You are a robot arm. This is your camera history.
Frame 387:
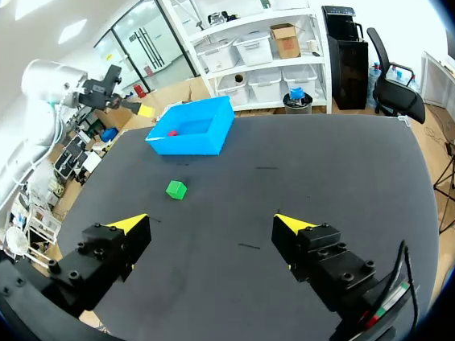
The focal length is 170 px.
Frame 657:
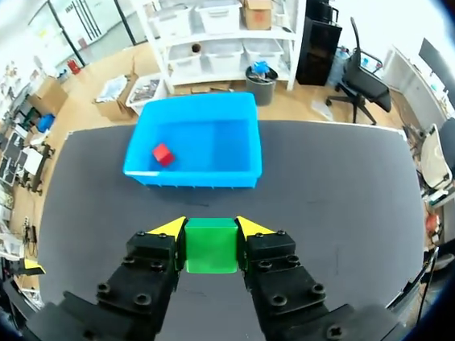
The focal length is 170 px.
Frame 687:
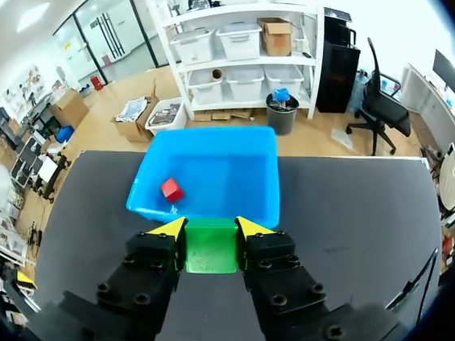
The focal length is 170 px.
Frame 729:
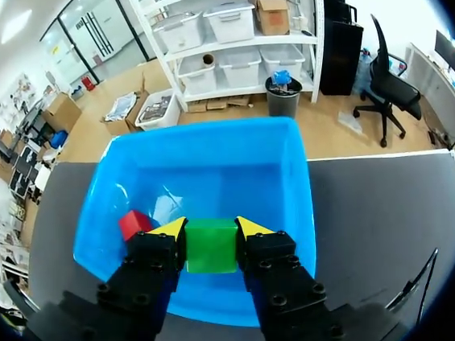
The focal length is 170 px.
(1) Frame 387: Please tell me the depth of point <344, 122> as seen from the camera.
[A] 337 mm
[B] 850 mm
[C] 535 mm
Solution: A
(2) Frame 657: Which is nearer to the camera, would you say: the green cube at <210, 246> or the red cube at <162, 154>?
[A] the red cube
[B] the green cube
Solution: B
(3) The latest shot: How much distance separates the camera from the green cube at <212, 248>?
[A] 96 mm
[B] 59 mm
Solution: A
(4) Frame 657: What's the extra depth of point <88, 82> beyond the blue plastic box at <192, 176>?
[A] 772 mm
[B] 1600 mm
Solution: B
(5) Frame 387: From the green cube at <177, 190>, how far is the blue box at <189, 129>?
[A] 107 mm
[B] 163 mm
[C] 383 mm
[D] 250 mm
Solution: D
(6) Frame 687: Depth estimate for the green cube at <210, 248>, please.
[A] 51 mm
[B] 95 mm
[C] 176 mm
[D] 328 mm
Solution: B
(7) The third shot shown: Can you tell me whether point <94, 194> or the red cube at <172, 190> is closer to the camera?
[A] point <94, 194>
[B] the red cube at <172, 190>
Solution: B
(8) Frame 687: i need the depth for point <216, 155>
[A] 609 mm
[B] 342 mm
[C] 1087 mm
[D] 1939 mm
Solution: B
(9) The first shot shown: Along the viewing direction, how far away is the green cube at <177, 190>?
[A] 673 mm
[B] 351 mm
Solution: B
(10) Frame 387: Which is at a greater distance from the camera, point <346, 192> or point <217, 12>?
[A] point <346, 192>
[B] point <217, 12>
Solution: B
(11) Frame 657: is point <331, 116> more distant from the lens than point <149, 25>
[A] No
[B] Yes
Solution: B
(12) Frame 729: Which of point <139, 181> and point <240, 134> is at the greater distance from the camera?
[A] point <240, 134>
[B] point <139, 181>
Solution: B
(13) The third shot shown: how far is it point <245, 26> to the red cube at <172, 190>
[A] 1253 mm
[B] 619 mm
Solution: A
